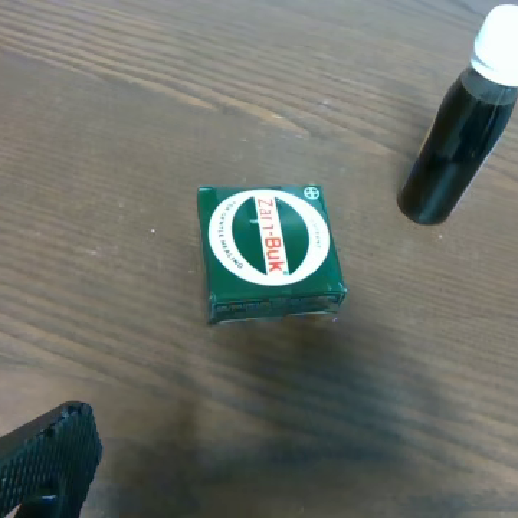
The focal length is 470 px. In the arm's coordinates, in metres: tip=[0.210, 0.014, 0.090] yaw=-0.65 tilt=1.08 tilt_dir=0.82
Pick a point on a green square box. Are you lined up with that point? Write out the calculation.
Green square box: at (269, 252)
Spot straight below the gripper: (254, 501)
Error right in the picture ≈ -0.002 m
Error up in the picture ≈ 0.097 m
Picture right, in the arm's axes = (cos(yaw), sin(yaw)) = (cos(-0.65), sin(-0.65)) = (0.796, -0.605)
Picture up, in the arm's axes = (-sin(yaw), cos(yaw)) = (0.605, 0.796)
Move = error right × picture right + error up × picture up = -0.002 × (0.796, -0.605) + 0.097 × (0.605, 0.796) = (0.057, 0.078) m
Goal = tip + move = (0.210, 0.014) + (0.057, 0.078) = (0.267, 0.092) m
Distance to move = √(0.057² + 0.078²) = 0.097 m
Lined up (within 0.02 m)? 0.097 ≥ 0.02, so no
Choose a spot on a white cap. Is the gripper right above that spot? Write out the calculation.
White cap: at (514, 45)
Spot straight below the gripper: (254, 501)
Error right in the picture ≈ 0.086 m
Error up in the picture ≈ 0.157 m
Picture right, in the arm's axes = (cos(yaw), sin(yaw)) = (cos(-0.65), sin(-0.65)) = (0.796, -0.605)
Picture up, in the arm's axes = (-sin(yaw), cos(yaw)) = (0.605, 0.796)
Move = error right × picture right + error up × picture up = 0.086 × (0.796, -0.605) + 0.157 × (0.605, 0.796) = (0.163, 0.073) m
Goal = tip + move = (0.210, 0.014) + (0.163, 0.073) = (0.373, 0.087) m
Distance to move = √(0.163² + 0.073²) = 0.179 m
Lined up (within 0.02 m)? 0.179 ≥ 0.02, so no
